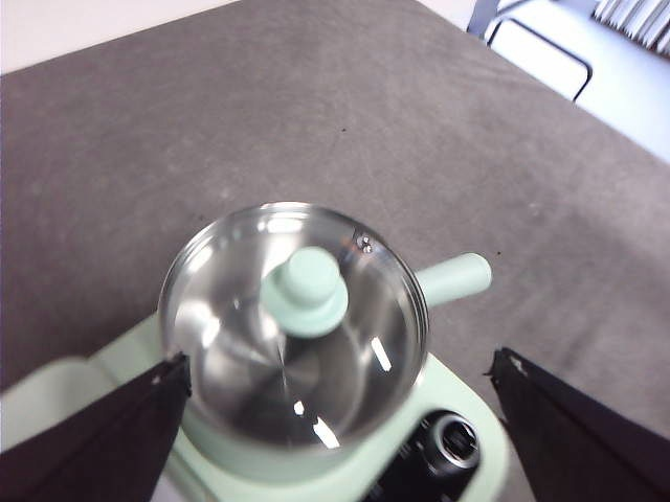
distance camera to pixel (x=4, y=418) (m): 0.26
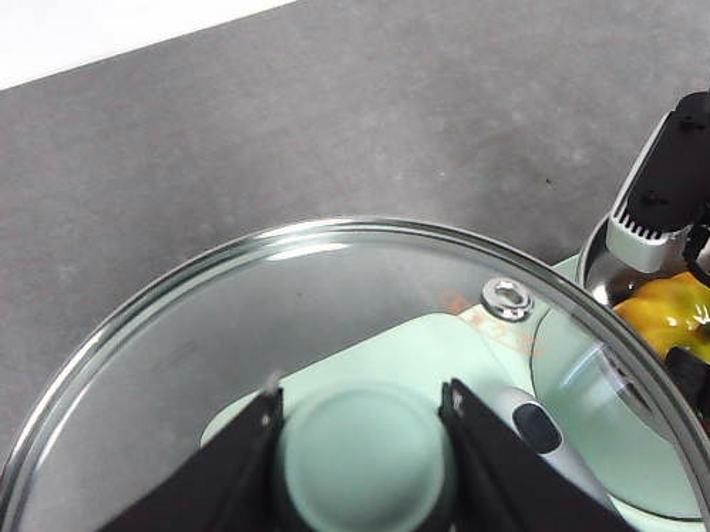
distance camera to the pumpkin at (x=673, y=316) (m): 0.32
